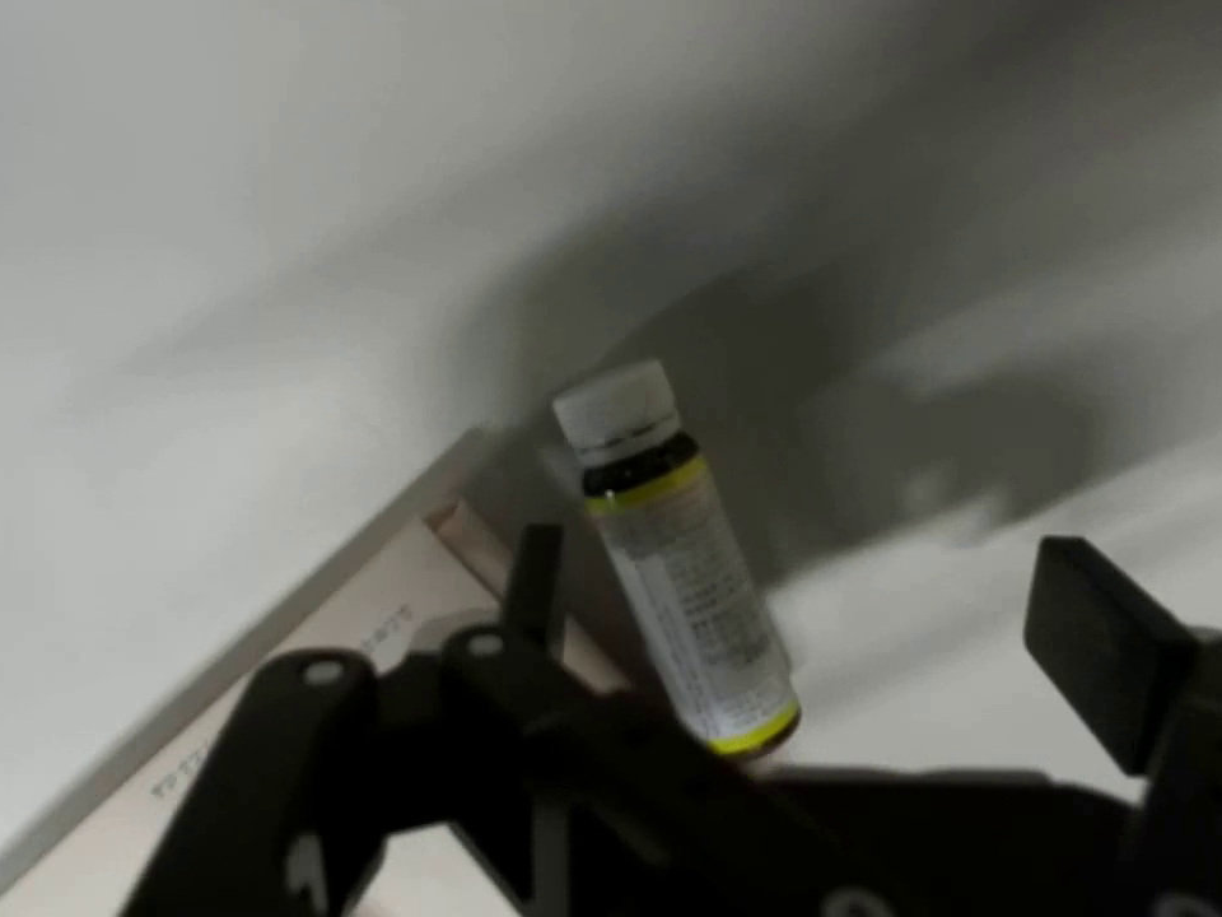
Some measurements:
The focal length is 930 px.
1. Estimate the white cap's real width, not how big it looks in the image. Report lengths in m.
0.021 m or so.
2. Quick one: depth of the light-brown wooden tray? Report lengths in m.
About 0.200 m from the camera.
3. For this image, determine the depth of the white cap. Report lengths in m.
Around 0.165 m.
